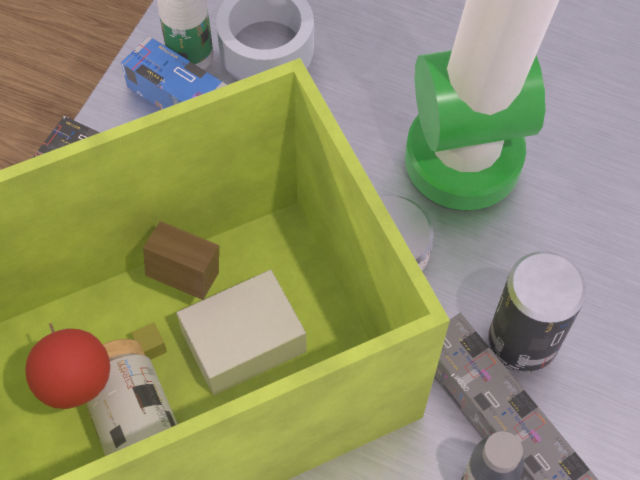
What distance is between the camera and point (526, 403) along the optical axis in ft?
3.137

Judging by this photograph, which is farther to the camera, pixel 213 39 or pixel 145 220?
pixel 213 39

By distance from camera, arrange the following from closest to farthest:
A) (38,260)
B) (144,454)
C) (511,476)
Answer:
(144,454) → (511,476) → (38,260)

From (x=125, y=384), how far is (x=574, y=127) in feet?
1.750

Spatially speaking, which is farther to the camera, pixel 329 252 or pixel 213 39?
pixel 213 39

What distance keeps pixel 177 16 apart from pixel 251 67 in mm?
94

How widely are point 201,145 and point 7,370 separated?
284 millimetres

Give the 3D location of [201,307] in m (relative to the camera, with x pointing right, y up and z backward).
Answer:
(-0.107, -0.061, -0.987)

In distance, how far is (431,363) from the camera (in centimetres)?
86.5

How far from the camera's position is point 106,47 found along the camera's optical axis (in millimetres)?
2322

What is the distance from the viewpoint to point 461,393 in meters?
0.970

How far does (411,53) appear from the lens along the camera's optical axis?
1182 mm

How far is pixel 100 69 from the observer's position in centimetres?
229.5

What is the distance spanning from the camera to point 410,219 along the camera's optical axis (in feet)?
3.434

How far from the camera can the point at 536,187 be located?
1.105 m

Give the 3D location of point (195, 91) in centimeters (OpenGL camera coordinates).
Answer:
(-12.5, 14.9, -110.3)

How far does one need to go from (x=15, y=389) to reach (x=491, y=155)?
495 millimetres
